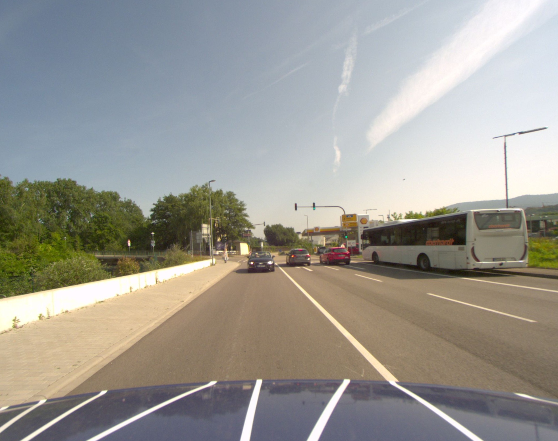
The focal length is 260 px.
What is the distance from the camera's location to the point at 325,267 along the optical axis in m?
19.5

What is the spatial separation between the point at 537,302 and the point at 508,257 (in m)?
5.46

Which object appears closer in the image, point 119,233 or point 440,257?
point 440,257

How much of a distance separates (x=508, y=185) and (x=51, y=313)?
3138cm

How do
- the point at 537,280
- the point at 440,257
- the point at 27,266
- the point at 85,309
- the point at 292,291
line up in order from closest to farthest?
1. the point at 85,309
2. the point at 292,291
3. the point at 537,280
4. the point at 440,257
5. the point at 27,266

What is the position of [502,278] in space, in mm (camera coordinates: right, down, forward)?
(9840, 2622, 12062)

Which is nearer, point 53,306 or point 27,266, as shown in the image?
point 53,306

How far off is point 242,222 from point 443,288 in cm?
5711

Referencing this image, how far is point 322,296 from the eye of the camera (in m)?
8.46

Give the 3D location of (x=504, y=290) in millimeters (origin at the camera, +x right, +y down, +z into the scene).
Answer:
(7603, 2426, 9197)

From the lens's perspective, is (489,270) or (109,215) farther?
(109,215)

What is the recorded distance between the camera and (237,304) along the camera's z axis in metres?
7.51

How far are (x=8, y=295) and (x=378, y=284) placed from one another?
83.9 ft

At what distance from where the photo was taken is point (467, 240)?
11.9 metres

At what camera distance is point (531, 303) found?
23.5 ft

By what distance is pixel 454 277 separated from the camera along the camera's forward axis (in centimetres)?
1284

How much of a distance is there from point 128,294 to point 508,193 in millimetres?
29614

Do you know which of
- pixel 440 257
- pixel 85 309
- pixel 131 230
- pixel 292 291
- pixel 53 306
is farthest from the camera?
pixel 131 230

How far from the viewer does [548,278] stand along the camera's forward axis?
36.2ft

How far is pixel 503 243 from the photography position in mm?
11842

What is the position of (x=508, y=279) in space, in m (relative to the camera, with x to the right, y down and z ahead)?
(9.78, 2.60, 11.68)

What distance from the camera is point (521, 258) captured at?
1185cm

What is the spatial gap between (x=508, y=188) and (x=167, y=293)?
28347 millimetres
